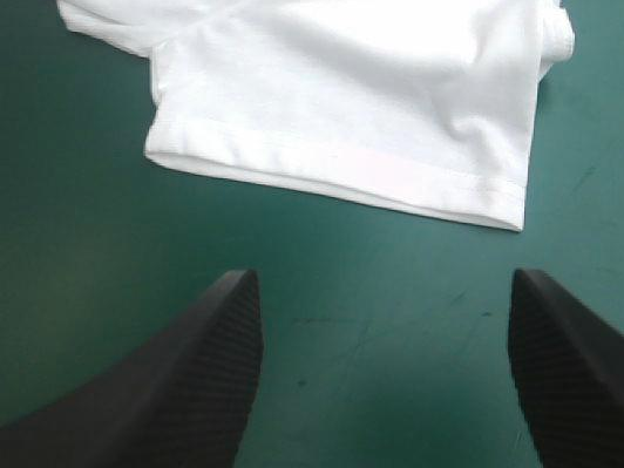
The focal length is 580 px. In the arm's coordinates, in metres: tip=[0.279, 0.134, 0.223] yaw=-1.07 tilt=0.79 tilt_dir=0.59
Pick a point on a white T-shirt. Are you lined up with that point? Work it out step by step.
White T-shirt: at (353, 52)
Going straight down, the gripper lands at: (400, 366)
Gap right in the picture: about -0.023 m
Gap up in the picture: about 0.151 m
Picture right, in the arm's axes = (cos(yaw), sin(yaw)) = (cos(-1.07), sin(-1.07)) = (0.480, -0.877)
Picture up, in the arm's axes = (-sin(yaw), cos(yaw)) = (0.877, 0.480)
Move = gap right * picture right + gap up * picture up = -0.023 * (0.480, -0.877) + 0.151 * (0.877, 0.480) = (0.121, 0.093) m
Target = tip + move = (0.279, 0.134) + (0.121, 0.093) = (0.400, 0.227) m
Length of the move = sqrt(0.121^2 + 0.093^2) = 0.153 m
Lined up (within 0.02 m)? 0.153 >= 0.02, so no
